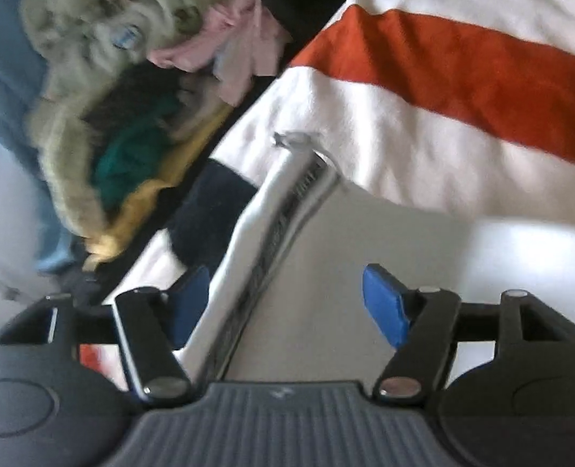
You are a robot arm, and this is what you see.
Tell me the distance from the viewpoint to the striped bed seen at (493,81). Use meters.
From where the picture was taken, the striped bed seen at (493,81) is about 0.231 m away.
At what distance from the camera does the spot at (129,42) appear (meters)?
The distance from the camera to the spot at (129,42) is 0.880 m.
Give me the difference in range between the spot at (72,57) and the spot at (567,61), the first being farther. Use meters.
From the viewpoint, the spot at (72,57) is farther than the spot at (567,61) by approximately 0.749 m.
How far into the scene is the spot at (54,9), counting from the camera (meters)?
The depth of the spot at (54,9) is 0.894 m.
In this photo, does the spot at (31,270) lie less than 2.5 m from the point the shot was taken from? (yes/no)
yes
What depth would a depth sensor at the camera report for the spot at (179,261) (meters)?
Seen from the camera, the spot at (179,261) lies at a depth of 0.328 m.
Checking: how far is the spot at (558,224) from my camera right now (meters)?
In camera coordinates, the spot at (558,224) has a depth of 0.174 m.
